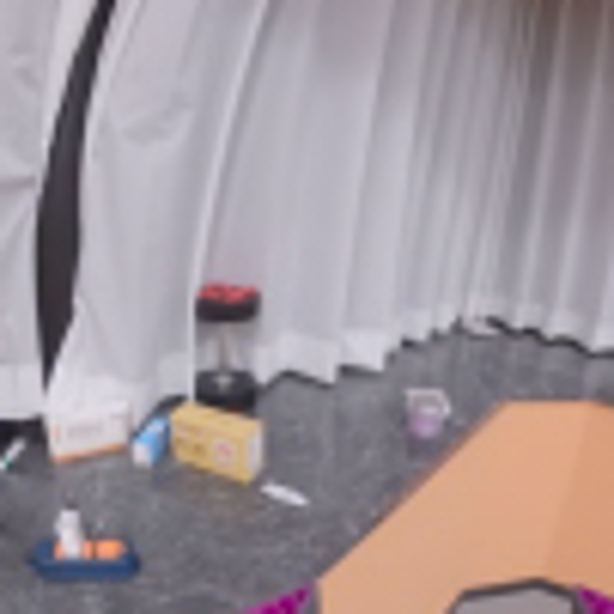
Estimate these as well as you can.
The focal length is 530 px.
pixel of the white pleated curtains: column 319, row 82
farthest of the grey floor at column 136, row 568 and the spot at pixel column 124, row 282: the spot at pixel column 124, row 282
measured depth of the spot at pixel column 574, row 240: 1.84 metres
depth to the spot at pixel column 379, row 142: 1.28 metres
